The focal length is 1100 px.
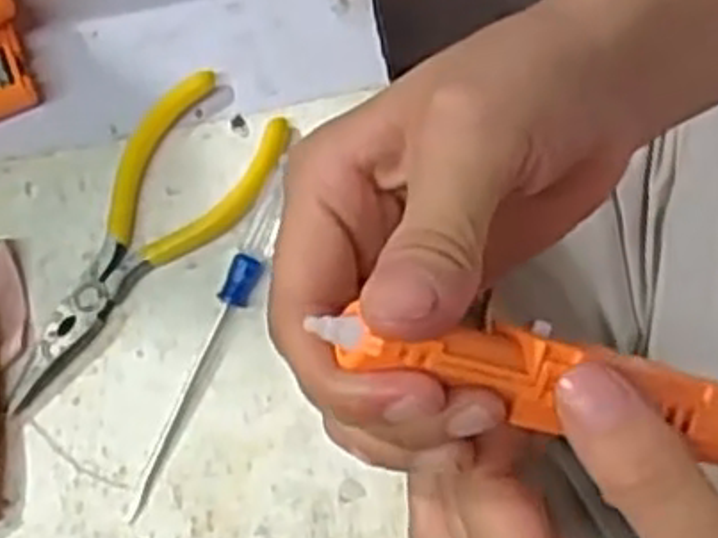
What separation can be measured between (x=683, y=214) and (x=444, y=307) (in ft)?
0.84

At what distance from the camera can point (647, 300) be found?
0.45m

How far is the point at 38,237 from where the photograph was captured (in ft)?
1.25

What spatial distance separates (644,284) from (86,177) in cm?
22.6

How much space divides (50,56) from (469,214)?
9.09 inches

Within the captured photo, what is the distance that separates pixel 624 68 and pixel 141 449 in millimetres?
196

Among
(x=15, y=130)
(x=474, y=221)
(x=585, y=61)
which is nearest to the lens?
(x=474, y=221)

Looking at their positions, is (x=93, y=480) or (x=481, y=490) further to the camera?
(x=93, y=480)

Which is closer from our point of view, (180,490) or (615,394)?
(615,394)

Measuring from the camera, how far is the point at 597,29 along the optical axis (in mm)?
260

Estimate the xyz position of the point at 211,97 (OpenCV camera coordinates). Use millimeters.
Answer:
(-52, -60, 389)

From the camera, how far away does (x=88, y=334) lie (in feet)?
1.20

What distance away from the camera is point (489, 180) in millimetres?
225

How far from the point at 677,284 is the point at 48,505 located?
246mm

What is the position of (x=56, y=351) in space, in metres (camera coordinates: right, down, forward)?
(-0.098, 0.027, 0.362)

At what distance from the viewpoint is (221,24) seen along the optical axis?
397mm

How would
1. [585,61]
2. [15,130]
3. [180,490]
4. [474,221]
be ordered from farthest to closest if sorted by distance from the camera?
1. [15,130]
2. [180,490]
3. [585,61]
4. [474,221]

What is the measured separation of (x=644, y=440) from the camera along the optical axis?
224 mm

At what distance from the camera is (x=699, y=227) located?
0.43 metres

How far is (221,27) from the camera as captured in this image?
0.40 m

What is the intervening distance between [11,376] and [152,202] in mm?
73

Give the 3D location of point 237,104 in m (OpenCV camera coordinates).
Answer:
(-0.042, -0.058, 0.389)
